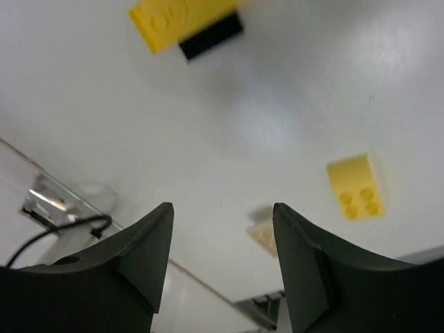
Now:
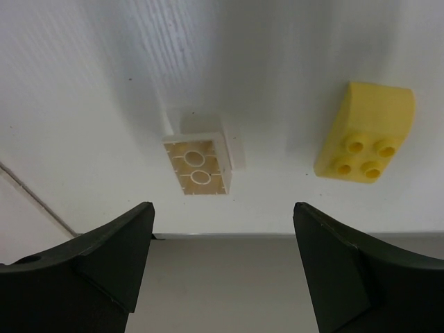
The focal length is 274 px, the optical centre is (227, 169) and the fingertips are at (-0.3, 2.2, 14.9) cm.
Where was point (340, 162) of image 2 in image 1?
[348, 210]
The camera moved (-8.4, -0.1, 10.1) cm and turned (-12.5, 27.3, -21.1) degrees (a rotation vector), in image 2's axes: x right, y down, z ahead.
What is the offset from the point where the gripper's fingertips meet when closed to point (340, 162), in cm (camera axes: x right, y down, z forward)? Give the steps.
Match in image 1: (348, 210)
Lens distortion: small
With the camera's turn undone = (348, 210) rotated by (12.5, -27.3, 21.1) degrees = (202, 163)
Shift in x = 202 - 340 = -138 px
Pixels from centre = 202 - 227 = -25 px
Depth = (focal length × move right - pixels from centre × move ahead) / shift = (274 × (-8.4) - (-25) × 10.1) / (-138) = (-2301.6 - (-252.5)) / (-138) = -2049.1 / (-138) = 14.8 cm
Right of the camera = (x - centre x) × depth / focal length = (340 - 227) × 14.8 / 274 = 6.1 cm
Down from the camera = (y - centre y) × depth / focal length = (162 - 169) × 14.8 / 274 = -0.4 cm
From the fingertips = (right, down, depth) - fingertips = (6.1, -0.4, 14.8) - (-0.3, 2.2, 14.9) = (6.4, -2.6, -0.1) cm
Between the fingers? no
